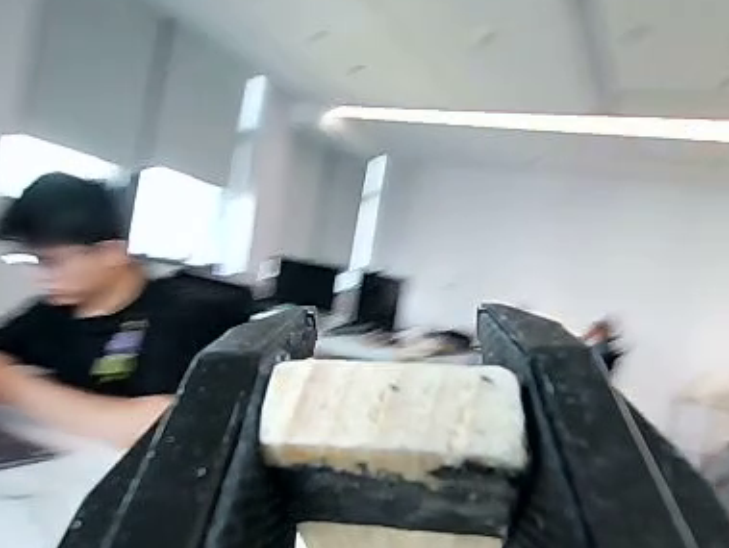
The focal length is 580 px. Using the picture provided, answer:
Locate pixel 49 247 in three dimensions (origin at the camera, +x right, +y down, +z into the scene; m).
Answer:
(-0.575, -0.048, 1.085)

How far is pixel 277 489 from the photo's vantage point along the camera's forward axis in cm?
6.7

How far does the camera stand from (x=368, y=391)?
0.223ft

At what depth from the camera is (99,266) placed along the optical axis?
1145 millimetres

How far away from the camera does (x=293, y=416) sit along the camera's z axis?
6.6 centimetres

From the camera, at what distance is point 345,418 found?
0.066 m

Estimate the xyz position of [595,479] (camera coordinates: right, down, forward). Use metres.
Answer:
(0.021, 0.019, 0.053)

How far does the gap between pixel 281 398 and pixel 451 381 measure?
20 millimetres

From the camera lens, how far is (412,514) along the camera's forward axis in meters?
0.068

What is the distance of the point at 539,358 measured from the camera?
0.221ft

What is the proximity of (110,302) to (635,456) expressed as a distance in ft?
4.124

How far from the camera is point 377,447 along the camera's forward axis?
0.063m

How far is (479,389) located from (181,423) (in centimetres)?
3.3

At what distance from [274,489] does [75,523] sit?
20 millimetres

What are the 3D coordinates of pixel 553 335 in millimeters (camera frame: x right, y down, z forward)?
(24, 8, 73)

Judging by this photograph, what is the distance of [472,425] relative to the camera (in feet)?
0.211
